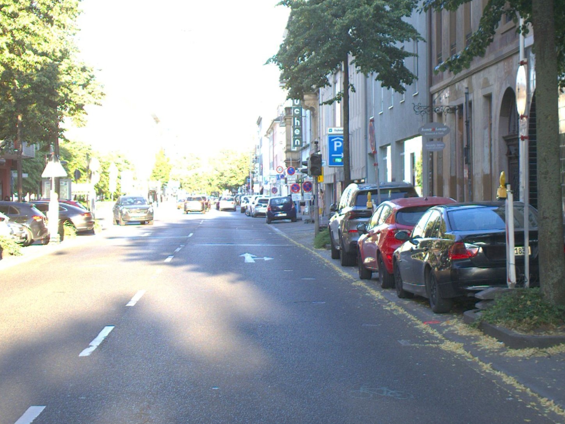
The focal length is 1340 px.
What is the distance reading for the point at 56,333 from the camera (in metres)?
15.2

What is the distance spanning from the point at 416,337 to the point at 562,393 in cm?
469

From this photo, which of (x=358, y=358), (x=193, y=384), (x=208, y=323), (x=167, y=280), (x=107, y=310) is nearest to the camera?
(x=193, y=384)

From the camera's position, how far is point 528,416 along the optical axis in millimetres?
9584

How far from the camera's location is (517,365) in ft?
40.2

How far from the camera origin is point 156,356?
1293 cm

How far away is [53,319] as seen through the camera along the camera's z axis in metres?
16.7

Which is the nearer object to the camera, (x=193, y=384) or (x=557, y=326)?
(x=193, y=384)

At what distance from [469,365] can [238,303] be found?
714 centimetres

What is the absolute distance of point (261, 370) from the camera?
11.9 m

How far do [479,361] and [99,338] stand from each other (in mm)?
4201

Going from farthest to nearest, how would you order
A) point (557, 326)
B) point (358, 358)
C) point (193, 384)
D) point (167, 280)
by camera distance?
point (167, 280), point (557, 326), point (358, 358), point (193, 384)

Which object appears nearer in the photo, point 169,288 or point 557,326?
point 557,326

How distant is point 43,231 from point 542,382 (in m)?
32.4

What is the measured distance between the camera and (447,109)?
37.5m

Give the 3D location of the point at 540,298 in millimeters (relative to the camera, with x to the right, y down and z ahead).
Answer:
(2772, 918, 14436)

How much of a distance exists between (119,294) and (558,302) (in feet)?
27.7

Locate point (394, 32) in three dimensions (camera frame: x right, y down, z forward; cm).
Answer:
(312, -496, 3728)

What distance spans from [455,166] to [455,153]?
1.52 m

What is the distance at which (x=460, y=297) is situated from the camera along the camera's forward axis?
55.8 ft

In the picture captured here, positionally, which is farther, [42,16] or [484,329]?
[42,16]

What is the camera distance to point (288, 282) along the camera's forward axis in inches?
935

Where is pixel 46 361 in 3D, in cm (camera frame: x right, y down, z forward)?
(-221, 139, 1242)
